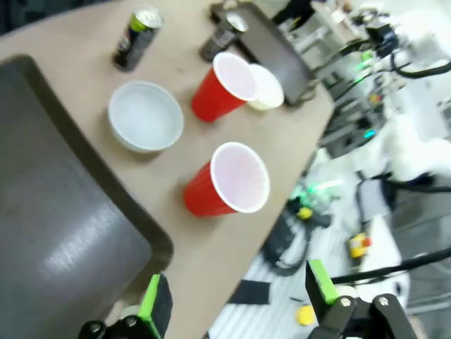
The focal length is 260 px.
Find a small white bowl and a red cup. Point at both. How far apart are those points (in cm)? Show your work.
Small white bowl: at (144, 114), depth ≈ 38.1 cm
Red cup: at (227, 86), depth ≈ 39.4 cm
Difference in the image plane ≈ 13.9 cm
Depth difference = 39.4 - 38.1 = 1.3 cm
Straight-line distance = sqrt(difference in the image plane^2 + depth difference^2) = sqrt(13.9^2 + 1.3^2) = 14.0 cm
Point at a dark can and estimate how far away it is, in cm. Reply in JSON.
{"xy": [146, 21], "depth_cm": 31.3}
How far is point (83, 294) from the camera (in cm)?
25.1
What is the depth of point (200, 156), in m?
0.44
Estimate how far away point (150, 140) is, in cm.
37.6
